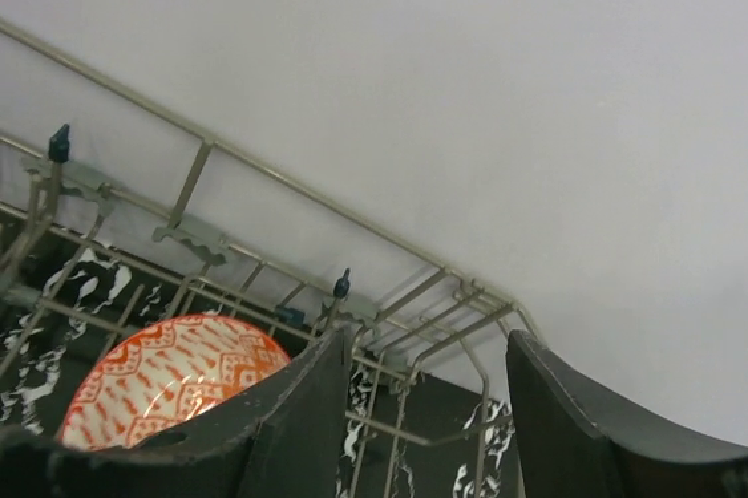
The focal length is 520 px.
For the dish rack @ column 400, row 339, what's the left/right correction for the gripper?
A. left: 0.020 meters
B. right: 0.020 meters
A

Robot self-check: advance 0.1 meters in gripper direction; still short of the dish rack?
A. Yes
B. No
A

